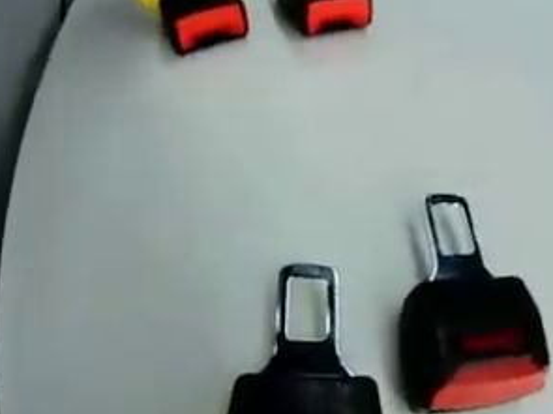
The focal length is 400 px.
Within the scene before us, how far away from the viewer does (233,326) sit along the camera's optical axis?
0.146 m

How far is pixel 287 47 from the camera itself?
0.797 ft

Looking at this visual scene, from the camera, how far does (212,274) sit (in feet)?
0.519

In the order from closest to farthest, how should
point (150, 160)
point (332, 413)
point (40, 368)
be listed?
point (332, 413)
point (40, 368)
point (150, 160)

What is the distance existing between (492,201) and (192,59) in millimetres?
196

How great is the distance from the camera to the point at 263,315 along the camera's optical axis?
0.484 feet

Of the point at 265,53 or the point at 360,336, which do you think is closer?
the point at 360,336

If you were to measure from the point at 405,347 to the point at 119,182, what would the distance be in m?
0.152

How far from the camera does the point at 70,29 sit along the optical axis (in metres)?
0.297

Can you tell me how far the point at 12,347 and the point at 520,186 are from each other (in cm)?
25.9

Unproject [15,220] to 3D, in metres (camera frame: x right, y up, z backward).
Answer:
(-0.141, -0.001, -0.183)

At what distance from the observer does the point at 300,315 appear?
0.147 metres

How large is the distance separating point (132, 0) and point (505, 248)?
0.347m

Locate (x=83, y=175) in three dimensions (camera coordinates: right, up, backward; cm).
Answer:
(-10.2, 2.0, -19.4)

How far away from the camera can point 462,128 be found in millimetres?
199

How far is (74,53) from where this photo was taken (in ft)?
0.884

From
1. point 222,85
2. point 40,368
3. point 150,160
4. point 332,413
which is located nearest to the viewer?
point 332,413

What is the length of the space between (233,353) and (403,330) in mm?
64

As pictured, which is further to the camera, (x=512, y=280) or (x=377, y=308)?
(x=377, y=308)

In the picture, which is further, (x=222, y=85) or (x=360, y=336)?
(x=222, y=85)

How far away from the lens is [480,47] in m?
0.246

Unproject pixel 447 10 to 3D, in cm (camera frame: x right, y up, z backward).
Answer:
(13.5, 16.8, -27.6)

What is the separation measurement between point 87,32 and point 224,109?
17.9 centimetres
